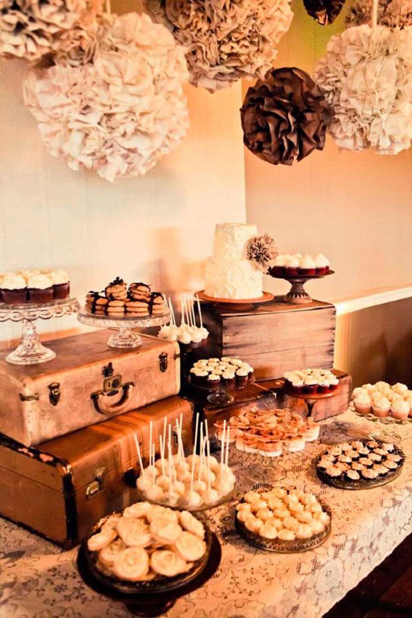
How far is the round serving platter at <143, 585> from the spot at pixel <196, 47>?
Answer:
Around 4.3 feet.
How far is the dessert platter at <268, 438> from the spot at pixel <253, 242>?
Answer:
Around 2.3 feet.
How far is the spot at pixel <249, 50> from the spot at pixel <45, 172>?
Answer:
Around 2.4 feet.
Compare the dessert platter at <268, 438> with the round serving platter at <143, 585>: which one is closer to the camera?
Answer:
The round serving platter.
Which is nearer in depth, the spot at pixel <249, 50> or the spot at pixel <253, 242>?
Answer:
The spot at pixel <249, 50>.
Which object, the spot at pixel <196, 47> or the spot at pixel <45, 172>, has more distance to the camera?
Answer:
The spot at pixel <45, 172>.
